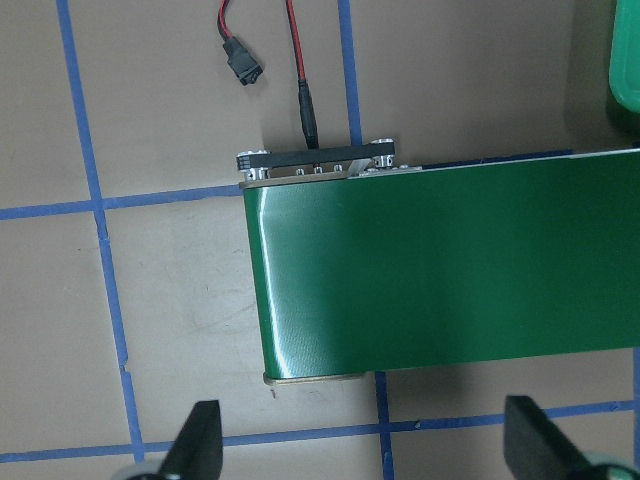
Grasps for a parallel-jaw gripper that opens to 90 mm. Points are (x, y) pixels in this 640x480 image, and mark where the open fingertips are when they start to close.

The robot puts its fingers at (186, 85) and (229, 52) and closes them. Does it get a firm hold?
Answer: No

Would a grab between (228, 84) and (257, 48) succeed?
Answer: Yes

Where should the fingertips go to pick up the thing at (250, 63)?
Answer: [[222, 78], [258, 44]]

